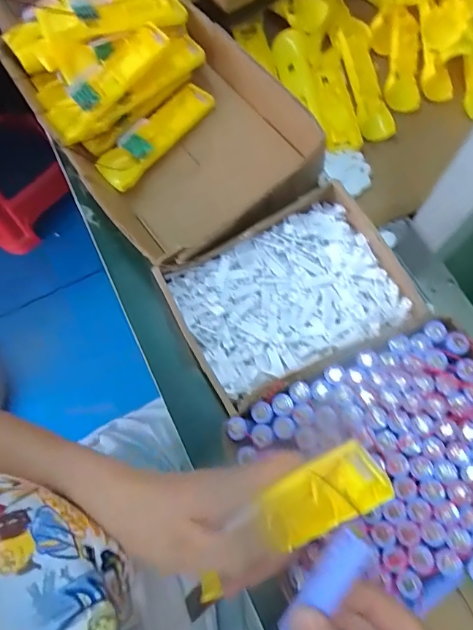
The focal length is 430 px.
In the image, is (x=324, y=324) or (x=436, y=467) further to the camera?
(x=324, y=324)

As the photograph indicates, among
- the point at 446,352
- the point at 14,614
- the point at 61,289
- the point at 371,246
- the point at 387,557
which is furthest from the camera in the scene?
the point at 61,289

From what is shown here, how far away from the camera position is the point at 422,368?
1.221 ft

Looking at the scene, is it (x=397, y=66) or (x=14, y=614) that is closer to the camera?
(x=14, y=614)

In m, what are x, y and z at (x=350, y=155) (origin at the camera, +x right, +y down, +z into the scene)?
(0.141, -0.197, 0.521)

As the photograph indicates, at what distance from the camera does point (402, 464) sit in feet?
1.158

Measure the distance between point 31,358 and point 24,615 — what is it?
99.7 cm

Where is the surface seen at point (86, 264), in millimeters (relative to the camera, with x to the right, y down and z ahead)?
(-408, -140, 1176)

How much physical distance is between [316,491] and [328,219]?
27.5cm

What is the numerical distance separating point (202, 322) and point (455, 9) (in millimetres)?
513

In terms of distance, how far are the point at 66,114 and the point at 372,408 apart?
0.462 meters

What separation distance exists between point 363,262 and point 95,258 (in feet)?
2.984

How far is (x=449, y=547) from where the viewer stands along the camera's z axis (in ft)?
1.106

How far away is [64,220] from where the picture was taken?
1355 millimetres

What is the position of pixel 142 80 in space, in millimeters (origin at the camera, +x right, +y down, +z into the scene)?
(-110, -279, 502)

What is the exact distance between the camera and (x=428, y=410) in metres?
0.362

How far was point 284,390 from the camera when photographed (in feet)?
1.237

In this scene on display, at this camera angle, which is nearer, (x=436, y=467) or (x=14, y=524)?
(x=14, y=524)

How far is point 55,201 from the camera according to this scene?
1337 mm

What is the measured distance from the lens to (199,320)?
41.9 cm

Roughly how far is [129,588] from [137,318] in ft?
0.933

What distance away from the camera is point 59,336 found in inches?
45.01

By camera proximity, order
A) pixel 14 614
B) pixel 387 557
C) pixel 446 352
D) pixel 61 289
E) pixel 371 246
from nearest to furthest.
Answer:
pixel 14 614, pixel 387 557, pixel 446 352, pixel 371 246, pixel 61 289
